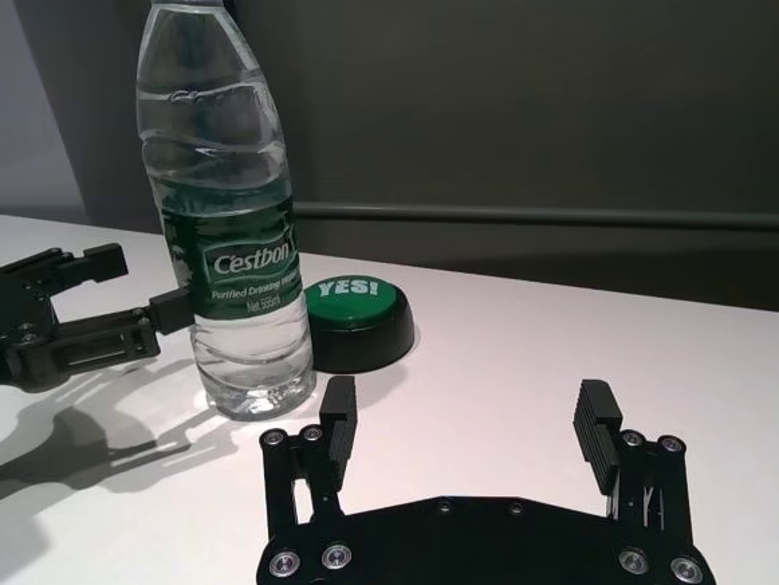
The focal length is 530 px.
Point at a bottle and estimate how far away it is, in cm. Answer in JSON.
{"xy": [207, 113], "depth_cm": 20.5}
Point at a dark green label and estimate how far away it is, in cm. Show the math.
Pixel: (236, 260)
Edges: (175, 268), (296, 253)
Size in pixels = √((296 - 175)² + (268 - 253)²) = 122 px
Real size ≈ 5.5 cm
Depth = focal length × real size / size in pixels = 530 × 5.5 / 122 = 23.9 cm
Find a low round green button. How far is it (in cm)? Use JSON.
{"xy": [350, 301], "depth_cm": 33.1}
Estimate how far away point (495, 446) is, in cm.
27.2
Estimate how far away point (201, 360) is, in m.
0.268
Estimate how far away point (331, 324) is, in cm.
32.0
